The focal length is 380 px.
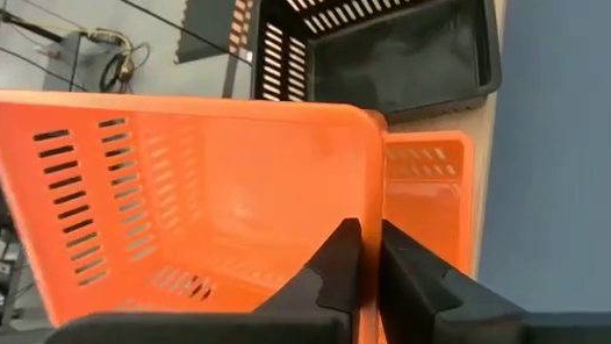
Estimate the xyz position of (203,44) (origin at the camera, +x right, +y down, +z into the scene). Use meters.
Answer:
(-0.533, -0.673, 2.029)

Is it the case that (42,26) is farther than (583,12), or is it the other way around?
(42,26)

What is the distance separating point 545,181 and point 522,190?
2.1 cm

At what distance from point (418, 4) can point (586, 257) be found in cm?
25.0

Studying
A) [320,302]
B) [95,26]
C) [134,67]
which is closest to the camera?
[320,302]

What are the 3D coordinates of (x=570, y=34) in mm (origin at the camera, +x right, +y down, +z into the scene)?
(250, -130, 335)

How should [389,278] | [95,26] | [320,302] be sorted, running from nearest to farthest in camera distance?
[320,302] < [389,278] < [95,26]

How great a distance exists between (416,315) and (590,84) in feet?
1.189

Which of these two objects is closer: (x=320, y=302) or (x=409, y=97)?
(x=320, y=302)

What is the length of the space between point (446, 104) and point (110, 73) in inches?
105.43

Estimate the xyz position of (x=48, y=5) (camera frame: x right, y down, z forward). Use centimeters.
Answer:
(-214.0, -139.2, 327.5)

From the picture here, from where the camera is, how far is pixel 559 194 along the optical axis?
0.318 meters

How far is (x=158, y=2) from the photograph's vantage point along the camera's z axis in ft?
7.666

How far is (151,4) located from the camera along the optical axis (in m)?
2.378

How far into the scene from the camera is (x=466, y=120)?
0.757ft

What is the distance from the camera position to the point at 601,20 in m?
0.323

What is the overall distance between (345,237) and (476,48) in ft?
0.646

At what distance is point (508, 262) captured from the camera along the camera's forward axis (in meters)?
0.331

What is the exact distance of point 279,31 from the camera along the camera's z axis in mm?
292

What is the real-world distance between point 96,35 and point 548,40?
9.409ft

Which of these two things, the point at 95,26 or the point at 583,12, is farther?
the point at 95,26

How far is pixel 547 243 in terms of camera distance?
1.036 ft

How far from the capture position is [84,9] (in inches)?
114.25
